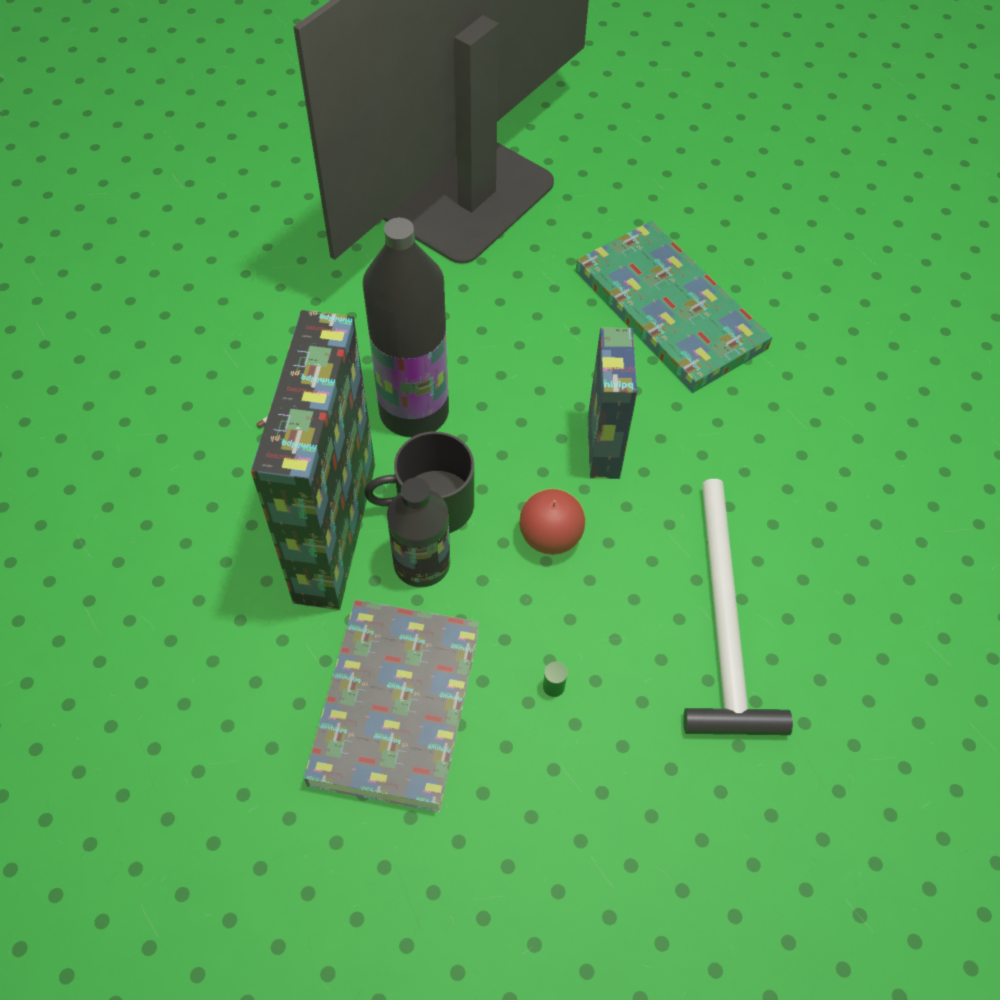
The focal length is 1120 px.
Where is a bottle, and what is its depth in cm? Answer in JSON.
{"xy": [407, 333], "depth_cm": 121.4}
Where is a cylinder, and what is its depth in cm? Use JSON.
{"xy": [555, 679], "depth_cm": 117.8}
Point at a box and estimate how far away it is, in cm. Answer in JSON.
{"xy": [673, 306], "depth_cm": 146.7}
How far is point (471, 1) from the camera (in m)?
1.339
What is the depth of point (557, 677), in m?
1.180
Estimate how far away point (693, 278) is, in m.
1.493
